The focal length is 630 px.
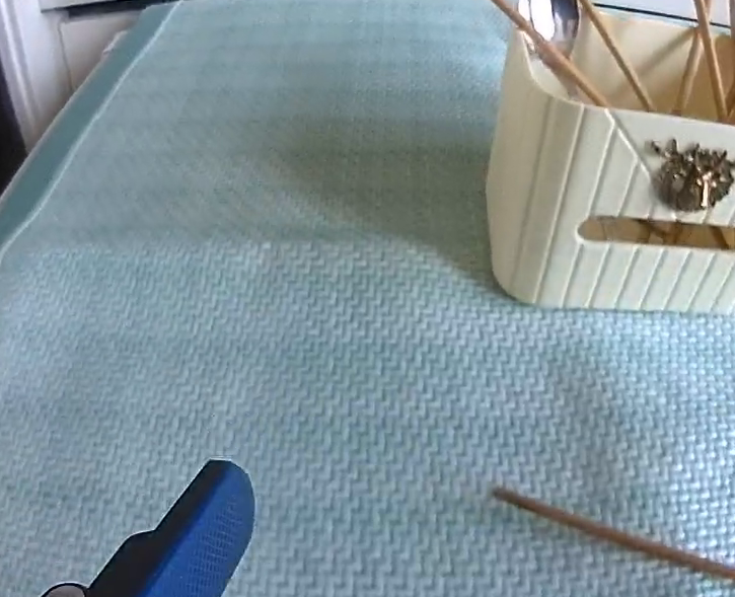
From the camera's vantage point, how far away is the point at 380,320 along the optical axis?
32.5 centimetres

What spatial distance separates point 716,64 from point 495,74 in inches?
9.72

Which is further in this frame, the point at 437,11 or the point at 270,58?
the point at 437,11

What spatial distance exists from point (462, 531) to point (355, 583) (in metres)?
0.05

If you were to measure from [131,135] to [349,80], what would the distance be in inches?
7.21

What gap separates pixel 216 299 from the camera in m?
0.34

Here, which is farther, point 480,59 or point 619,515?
point 480,59

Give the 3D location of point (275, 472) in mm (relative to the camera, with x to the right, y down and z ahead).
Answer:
(-42, 75, 266)

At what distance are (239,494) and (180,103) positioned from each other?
0.44 m

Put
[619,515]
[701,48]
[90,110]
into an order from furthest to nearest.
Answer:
1. [90,110]
2. [701,48]
3. [619,515]

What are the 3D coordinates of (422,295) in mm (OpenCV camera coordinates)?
(29, -2, 334)

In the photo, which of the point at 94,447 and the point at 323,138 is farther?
the point at 323,138

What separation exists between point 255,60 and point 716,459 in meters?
0.48

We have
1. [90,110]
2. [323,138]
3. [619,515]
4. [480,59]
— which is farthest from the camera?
[480,59]

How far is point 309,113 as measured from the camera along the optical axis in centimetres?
46.4

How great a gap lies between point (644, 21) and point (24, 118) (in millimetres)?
716

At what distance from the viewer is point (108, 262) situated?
353 mm

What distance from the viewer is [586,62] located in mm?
326

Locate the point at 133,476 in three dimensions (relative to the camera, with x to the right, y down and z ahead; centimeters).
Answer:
(-10.9, 7.9, 26.4)

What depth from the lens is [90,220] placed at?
0.38m

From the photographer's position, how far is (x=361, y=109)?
46.9 cm

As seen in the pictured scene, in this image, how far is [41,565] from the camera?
9.14 inches

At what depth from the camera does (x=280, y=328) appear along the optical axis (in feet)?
1.06
